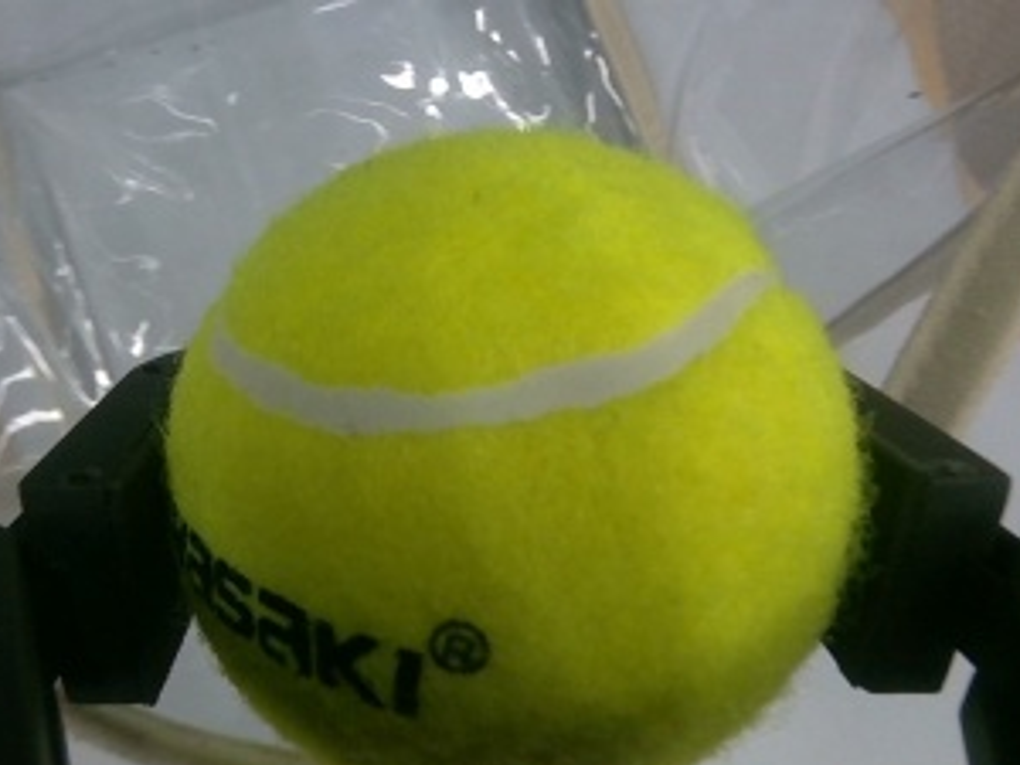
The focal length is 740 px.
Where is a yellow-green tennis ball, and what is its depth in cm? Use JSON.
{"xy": [504, 467], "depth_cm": 5.8}
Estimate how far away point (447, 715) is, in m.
0.061
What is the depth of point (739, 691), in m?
0.063
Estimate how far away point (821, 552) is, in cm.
6.7
